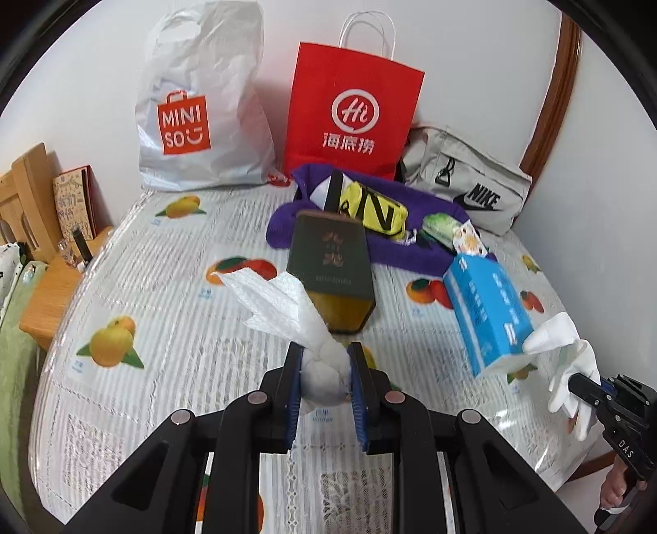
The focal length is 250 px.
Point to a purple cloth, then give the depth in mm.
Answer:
(404, 257), 326 mm

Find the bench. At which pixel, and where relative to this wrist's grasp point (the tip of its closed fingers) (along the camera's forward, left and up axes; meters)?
(172, 394), offset (0.044, 0.131, -0.060)

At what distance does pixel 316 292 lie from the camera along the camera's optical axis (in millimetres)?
205

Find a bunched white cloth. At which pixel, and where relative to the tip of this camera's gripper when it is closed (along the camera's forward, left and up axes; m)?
[287,304], offset (0.001, 0.019, 0.025)

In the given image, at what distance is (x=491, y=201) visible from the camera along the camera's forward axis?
44.8 centimetres

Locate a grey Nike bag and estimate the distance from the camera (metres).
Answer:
[467,185], 0.433 metres

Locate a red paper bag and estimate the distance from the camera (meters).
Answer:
(352,111), 0.364 meters

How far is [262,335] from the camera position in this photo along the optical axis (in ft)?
0.772

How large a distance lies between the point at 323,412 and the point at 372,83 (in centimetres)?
47.8

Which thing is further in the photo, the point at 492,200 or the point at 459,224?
the point at 492,200

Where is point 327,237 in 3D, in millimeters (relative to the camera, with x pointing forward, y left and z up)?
(251, -3, 48)

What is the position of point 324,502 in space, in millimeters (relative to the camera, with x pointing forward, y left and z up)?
(142, 0, -169)

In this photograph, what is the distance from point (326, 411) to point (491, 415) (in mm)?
188

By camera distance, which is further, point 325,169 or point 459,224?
point 325,169

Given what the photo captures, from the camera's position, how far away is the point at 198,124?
273 millimetres

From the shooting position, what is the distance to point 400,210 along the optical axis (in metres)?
0.372

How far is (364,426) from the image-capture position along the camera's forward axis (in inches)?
2.83

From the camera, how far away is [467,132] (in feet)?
1.636

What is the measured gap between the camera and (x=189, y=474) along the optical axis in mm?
49

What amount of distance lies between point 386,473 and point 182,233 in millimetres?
368

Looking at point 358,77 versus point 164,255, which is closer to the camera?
point 164,255

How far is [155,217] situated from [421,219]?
1.515ft

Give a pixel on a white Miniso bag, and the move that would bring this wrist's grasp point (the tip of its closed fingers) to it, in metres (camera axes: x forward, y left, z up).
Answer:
(197,111), offset (0.127, 0.177, 0.278)
